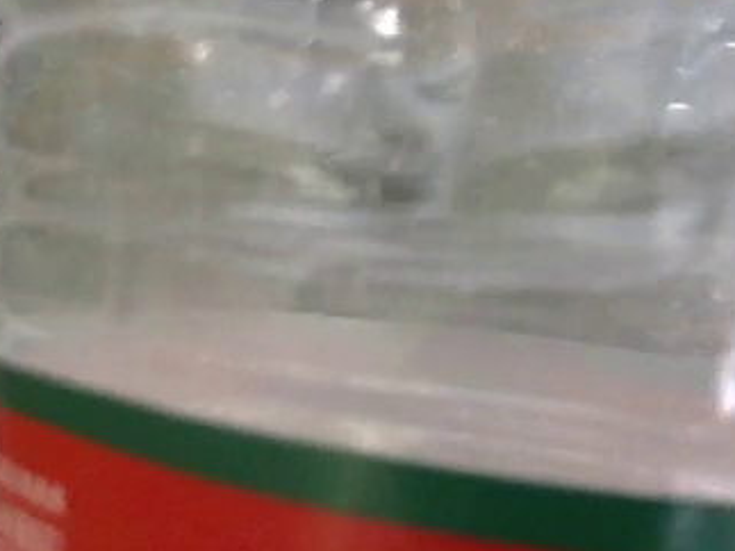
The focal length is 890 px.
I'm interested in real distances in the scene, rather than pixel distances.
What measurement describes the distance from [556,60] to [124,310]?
5.1 cm

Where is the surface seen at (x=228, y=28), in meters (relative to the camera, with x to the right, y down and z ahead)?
(-0.014, -0.025, 0.093)

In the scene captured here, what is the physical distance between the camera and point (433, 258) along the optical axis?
0.092 metres

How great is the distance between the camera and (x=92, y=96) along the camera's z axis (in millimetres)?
94

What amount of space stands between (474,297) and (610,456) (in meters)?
0.020

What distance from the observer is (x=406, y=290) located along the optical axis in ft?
0.305

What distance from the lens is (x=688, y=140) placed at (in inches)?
3.60

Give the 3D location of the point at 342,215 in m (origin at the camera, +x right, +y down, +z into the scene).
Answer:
(-0.003, -0.006, 0.093)

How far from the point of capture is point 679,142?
9.1cm

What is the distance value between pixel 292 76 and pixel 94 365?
3.6 centimetres

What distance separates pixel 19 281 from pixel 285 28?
3.9 centimetres

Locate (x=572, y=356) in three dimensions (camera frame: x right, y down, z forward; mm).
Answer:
(20, 8, 92)

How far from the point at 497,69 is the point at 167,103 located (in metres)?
0.033

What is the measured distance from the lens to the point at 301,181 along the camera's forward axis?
9.3 cm

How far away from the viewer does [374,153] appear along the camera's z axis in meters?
0.093

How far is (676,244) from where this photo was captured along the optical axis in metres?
0.092

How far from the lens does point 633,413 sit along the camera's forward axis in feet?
0.292
